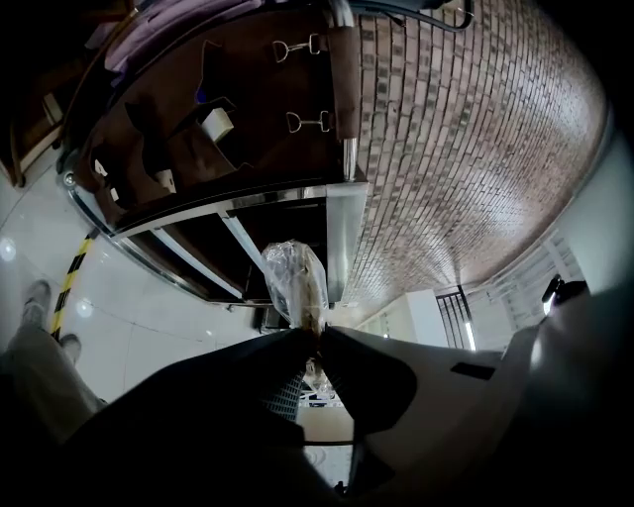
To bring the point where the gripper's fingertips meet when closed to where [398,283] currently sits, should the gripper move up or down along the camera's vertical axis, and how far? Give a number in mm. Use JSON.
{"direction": "down", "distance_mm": 447}

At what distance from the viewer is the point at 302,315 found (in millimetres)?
101

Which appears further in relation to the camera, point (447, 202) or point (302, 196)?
point (447, 202)

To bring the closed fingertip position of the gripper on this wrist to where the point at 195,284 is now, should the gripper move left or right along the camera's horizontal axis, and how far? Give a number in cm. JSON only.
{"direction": "left", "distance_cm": 74.2}

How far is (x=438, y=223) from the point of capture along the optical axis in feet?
3.340

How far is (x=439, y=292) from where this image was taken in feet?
8.703

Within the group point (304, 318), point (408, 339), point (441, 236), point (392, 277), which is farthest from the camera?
point (408, 339)

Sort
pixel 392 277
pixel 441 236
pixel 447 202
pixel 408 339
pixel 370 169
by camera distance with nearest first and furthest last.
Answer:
pixel 370 169 < pixel 447 202 < pixel 441 236 < pixel 392 277 < pixel 408 339

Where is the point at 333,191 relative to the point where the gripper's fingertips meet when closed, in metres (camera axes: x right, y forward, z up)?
(0.025, 0.144, 0.159)

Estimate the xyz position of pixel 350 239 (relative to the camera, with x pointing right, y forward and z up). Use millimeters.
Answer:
(91, 373, 30)

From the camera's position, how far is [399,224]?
1.040 m

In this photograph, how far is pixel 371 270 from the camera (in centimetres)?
166.9

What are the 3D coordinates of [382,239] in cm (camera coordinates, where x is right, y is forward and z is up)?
(57.6, 119.1, 10.0)

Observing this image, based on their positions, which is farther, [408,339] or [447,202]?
[408,339]

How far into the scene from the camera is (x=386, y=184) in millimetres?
773

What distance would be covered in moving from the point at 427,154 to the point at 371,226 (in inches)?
23.37

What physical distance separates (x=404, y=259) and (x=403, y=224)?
2.040ft

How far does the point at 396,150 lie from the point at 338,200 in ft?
2.099

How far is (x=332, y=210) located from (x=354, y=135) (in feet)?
0.468

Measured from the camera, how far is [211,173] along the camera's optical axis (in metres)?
0.190

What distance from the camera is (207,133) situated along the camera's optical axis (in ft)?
0.444

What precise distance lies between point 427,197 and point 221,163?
3.699 feet

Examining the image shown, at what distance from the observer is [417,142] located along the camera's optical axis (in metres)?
0.556

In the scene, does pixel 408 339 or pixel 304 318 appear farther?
pixel 408 339

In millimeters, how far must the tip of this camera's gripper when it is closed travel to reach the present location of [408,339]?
3263

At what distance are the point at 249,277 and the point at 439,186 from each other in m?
1.407

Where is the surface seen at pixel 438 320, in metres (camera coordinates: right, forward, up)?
(2.349, 2.200, -1.320)
